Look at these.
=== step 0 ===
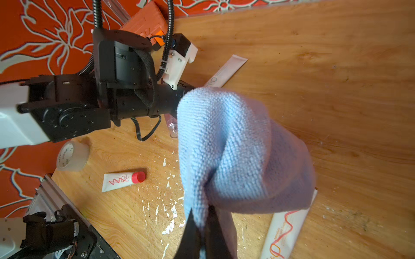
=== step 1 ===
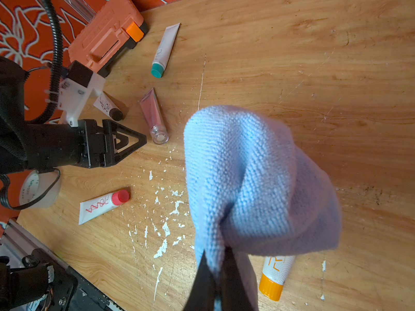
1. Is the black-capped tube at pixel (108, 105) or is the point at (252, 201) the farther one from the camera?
The black-capped tube at pixel (108, 105).
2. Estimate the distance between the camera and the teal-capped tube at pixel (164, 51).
17.7 inches.
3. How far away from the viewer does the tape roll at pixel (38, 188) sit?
19.4 inches.
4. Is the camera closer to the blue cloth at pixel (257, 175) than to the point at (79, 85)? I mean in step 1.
Yes.
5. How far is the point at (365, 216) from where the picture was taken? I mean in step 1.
8.3 inches.
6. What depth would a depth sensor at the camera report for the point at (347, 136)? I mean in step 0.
10.0 inches.
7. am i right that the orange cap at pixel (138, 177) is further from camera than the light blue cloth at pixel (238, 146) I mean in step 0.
Yes.
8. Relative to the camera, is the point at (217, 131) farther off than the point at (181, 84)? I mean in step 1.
No.
